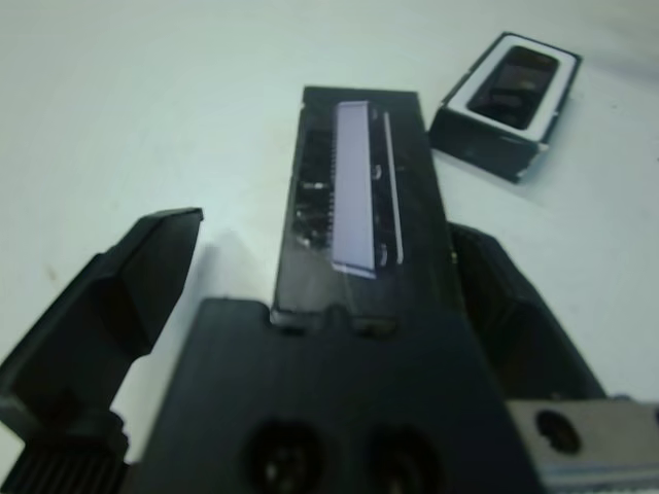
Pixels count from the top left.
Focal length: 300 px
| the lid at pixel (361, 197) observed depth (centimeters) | 10.7 |
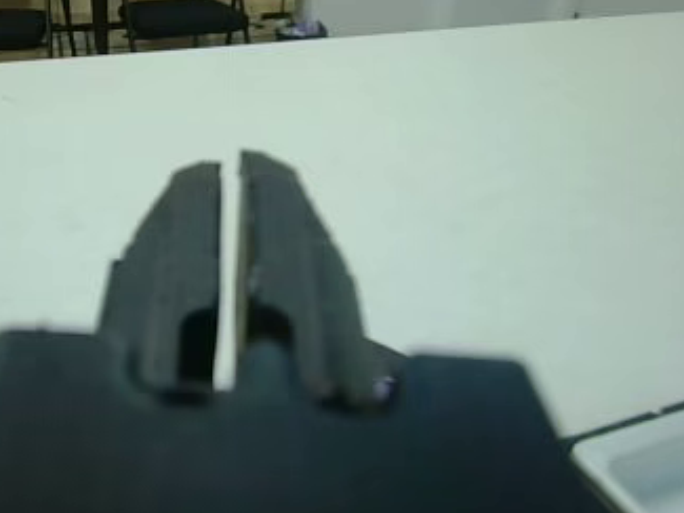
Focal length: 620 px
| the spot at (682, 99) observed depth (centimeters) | 55.5 |
